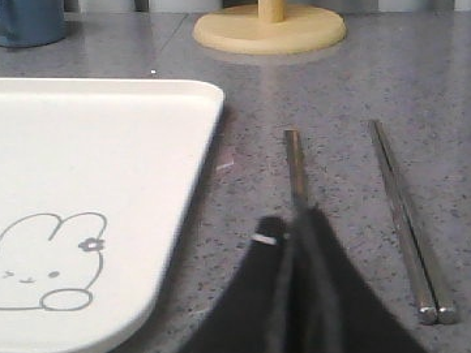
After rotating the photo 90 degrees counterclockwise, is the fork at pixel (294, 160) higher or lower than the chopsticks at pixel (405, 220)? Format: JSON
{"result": "lower"}
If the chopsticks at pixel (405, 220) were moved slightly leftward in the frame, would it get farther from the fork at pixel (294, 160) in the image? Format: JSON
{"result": "no"}
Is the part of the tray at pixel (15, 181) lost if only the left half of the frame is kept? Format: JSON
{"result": "no"}
